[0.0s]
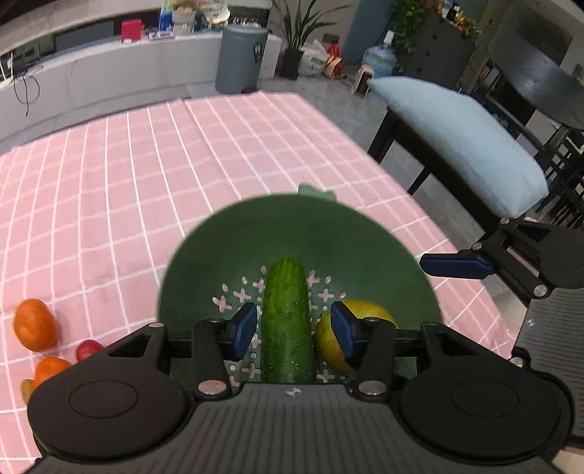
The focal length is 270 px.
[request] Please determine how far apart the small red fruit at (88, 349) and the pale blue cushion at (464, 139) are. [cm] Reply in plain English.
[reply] roughly 60.6 cm
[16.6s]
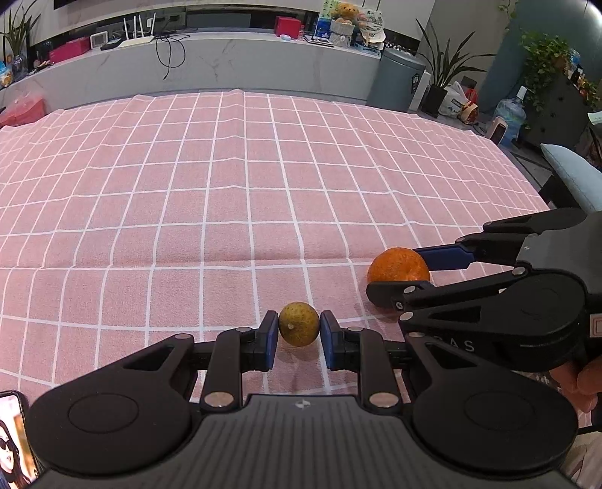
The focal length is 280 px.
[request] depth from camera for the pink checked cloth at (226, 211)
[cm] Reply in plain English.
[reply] Somewhere near 23.7 cm.
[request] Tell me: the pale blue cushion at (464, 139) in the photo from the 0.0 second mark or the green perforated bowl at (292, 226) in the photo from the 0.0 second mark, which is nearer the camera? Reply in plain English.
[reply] The green perforated bowl, by the look of it.
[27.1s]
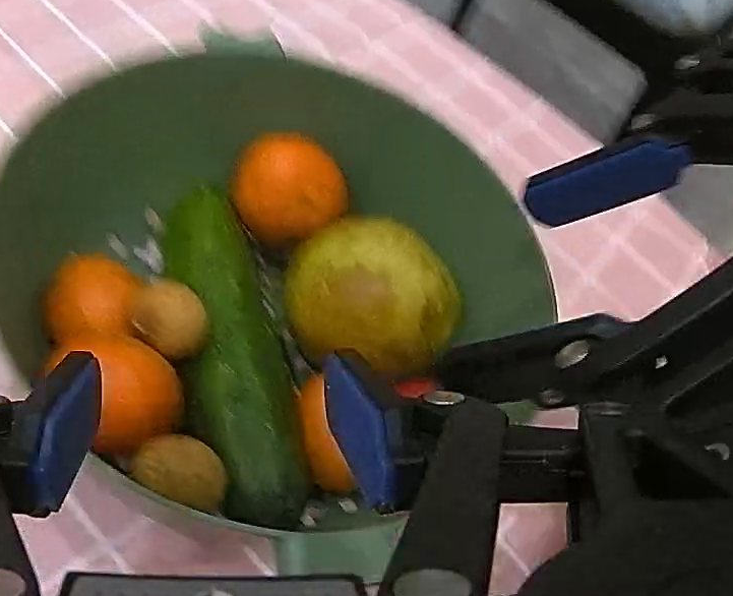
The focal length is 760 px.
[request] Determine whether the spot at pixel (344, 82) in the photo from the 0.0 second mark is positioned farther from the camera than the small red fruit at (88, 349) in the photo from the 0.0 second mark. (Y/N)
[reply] Y
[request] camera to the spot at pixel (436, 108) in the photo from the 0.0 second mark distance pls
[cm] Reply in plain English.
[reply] Roughly 45.6 cm.
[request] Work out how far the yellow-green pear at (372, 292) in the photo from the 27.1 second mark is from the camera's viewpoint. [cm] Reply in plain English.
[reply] 27.1 cm from the camera.
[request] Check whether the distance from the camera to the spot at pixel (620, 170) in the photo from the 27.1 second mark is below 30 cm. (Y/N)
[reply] Y
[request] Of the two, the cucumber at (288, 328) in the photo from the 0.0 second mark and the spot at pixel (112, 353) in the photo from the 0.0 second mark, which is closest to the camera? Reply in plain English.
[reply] The spot at pixel (112, 353) in the photo from the 0.0 second mark.
